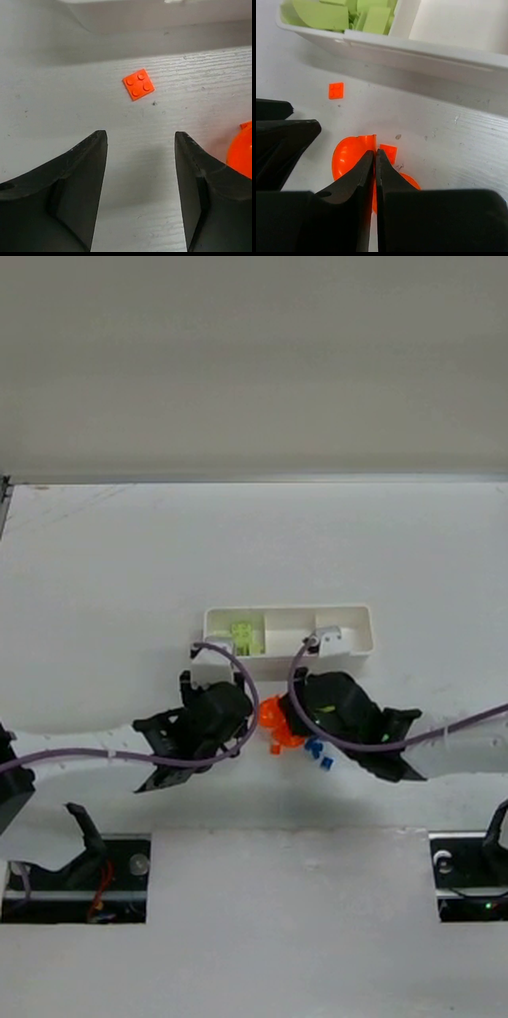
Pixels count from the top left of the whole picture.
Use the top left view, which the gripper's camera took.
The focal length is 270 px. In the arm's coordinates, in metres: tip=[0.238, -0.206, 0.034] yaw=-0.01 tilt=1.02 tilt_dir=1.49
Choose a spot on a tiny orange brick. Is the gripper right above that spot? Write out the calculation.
Tiny orange brick: pixel (139, 84)
Going straight down, the gripper lands at: (141, 137)
Error right in the picture ≈ -0.001 m
Error up in the picture ≈ 0.035 m
Picture right, in the arm's axes = (cos(yaw), sin(yaw)) = (cos(-0.01), sin(-0.01)) = (1.000, -0.010)
Picture up, in the arm's axes = (-sin(yaw), cos(yaw)) = (0.010, 1.000)
Move = error right × picture right + error up × picture up = -0.001 × (1.000, -0.010) + 0.035 × (0.010, 1.000) = (-0.001, 0.035) m
Target = tip + move = (0.238, -0.206) + (-0.001, 0.035) = (0.237, -0.171) m
Distance to move = √((-0.001)² + 0.035²) = 0.035 m
Lined up (within 0.02 m)? 0.035 ≥ 0.02, so no
